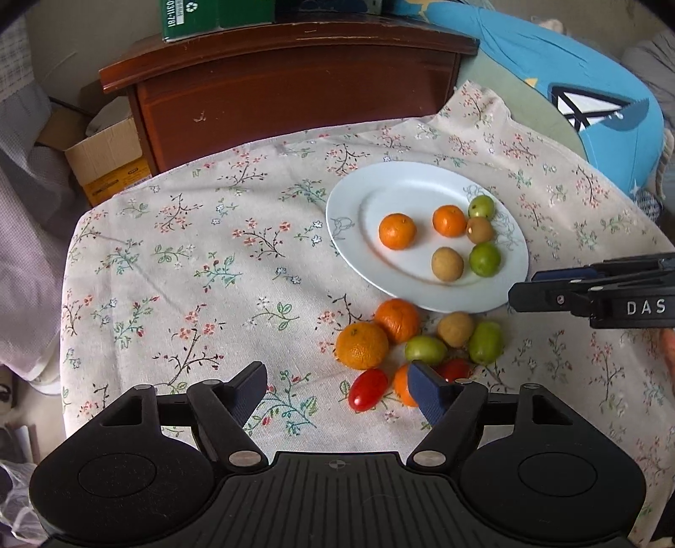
[request] What length does the red tomato located at x=369, y=387 have (cm)?
[reply] Roughly 3.0 cm.
[request] camera to the red tomato located at x=369, y=387 distance pls
In cm, please.
[reply] Roughly 18.9 cm.
